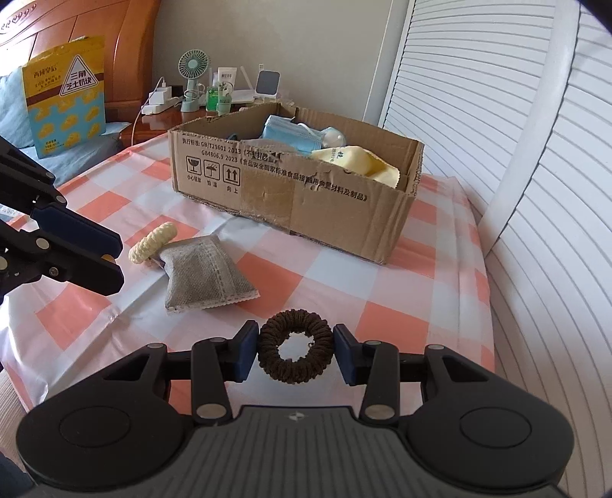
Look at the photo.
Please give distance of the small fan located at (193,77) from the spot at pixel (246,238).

30.3 inches.

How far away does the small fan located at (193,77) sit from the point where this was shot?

28.3 inches.

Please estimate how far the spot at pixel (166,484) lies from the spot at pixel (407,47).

43.0 inches.

